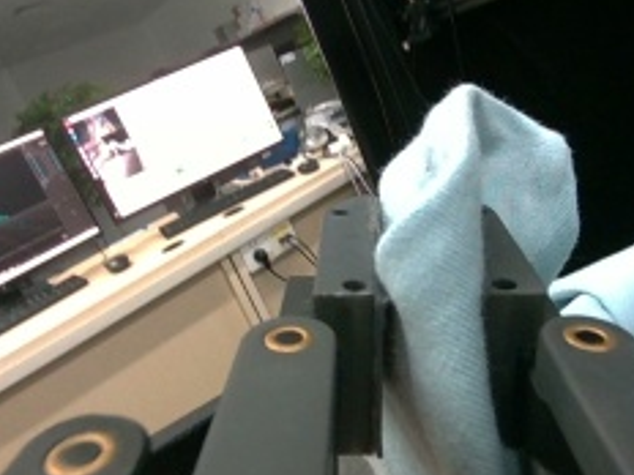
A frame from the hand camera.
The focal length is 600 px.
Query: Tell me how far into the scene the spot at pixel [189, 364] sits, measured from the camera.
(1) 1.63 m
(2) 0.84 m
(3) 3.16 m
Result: 1
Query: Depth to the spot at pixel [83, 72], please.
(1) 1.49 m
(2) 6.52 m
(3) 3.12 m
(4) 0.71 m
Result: 2
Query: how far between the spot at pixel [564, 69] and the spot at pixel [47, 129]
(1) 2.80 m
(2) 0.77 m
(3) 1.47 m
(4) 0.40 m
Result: 3
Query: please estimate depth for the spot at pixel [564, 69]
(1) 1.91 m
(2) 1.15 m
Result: 2
